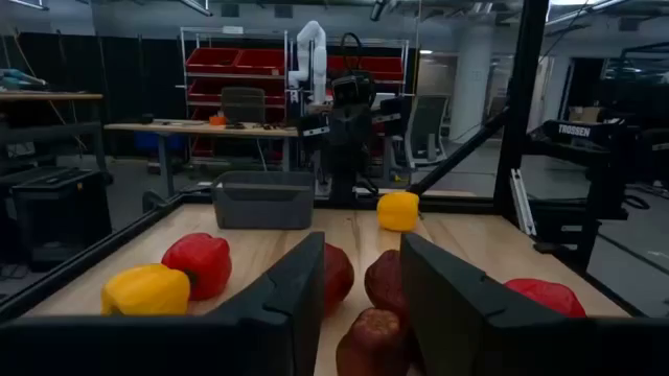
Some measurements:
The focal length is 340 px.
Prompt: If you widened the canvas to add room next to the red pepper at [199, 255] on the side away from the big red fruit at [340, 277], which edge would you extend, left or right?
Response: left

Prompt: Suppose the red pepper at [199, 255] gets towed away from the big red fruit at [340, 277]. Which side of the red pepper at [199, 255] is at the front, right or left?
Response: left

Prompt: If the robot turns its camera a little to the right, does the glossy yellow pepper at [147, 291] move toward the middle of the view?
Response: no

